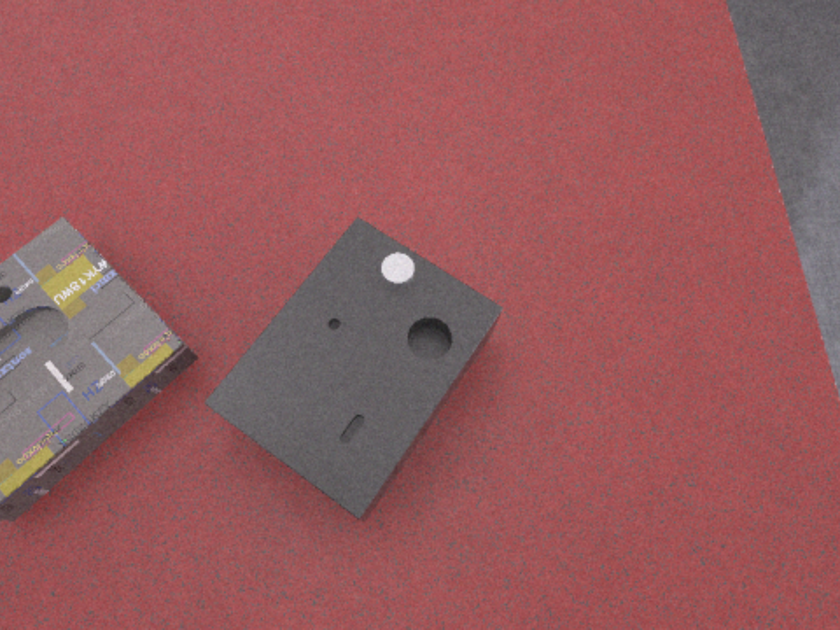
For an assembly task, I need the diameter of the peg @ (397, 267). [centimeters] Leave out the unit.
1.6

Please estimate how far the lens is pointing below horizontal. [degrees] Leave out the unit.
69

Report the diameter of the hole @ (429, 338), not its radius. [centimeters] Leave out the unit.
2.1

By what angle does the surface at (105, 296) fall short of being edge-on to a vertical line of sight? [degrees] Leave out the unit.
90

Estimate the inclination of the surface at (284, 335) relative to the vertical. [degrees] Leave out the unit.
90

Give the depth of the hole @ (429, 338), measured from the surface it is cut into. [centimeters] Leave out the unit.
1.4

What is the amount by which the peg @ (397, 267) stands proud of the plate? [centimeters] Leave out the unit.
0.6

